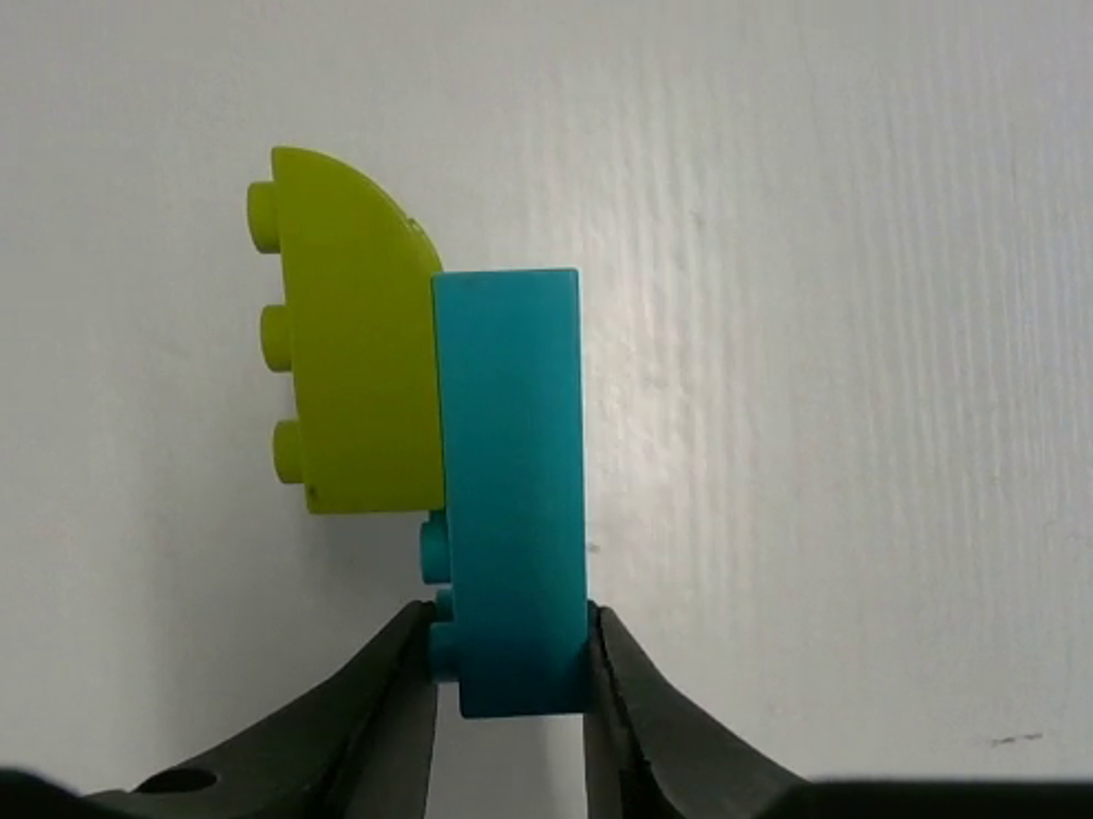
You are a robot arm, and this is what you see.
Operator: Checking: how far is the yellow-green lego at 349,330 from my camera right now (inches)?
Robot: 4
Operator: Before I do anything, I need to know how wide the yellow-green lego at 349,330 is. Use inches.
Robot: 1
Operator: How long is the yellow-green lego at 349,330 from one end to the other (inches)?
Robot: 2
